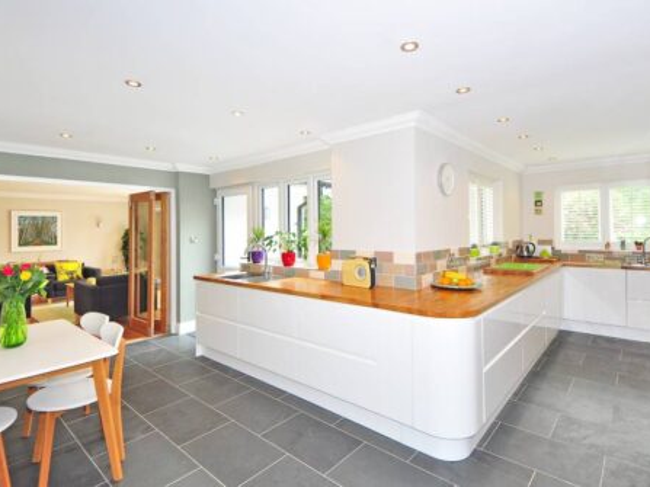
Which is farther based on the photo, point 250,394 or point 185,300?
point 185,300

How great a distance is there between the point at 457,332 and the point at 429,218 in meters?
1.29

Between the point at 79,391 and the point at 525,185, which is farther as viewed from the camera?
the point at 525,185

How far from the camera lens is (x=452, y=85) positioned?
7.93ft

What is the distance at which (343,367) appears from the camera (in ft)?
8.62

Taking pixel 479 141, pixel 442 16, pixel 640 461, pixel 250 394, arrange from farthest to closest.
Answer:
pixel 479 141 > pixel 250 394 > pixel 640 461 > pixel 442 16

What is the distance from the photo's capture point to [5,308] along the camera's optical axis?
232cm

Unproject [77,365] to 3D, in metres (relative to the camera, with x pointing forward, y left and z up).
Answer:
(2.02, 1.26, -0.62)

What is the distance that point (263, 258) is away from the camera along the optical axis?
15.0ft

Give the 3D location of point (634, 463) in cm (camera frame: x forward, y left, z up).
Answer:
(204, -171, -121)

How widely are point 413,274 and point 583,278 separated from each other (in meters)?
2.76

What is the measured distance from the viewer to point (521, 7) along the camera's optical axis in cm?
158

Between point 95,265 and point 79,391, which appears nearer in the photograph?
point 79,391

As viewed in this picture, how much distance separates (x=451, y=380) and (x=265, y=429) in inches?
50.8

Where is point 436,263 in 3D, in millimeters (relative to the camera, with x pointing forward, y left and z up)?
(3260, -969, -174)

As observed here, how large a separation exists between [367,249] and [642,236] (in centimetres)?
371

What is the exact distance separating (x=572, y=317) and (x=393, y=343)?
11.1 ft

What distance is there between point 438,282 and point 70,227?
8806mm

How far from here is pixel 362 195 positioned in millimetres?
3359

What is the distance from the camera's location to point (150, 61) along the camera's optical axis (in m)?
2.14

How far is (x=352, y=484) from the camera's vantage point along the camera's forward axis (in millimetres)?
1978

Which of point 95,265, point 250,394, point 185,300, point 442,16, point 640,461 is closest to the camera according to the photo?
point 442,16

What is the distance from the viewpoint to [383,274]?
10.5 ft
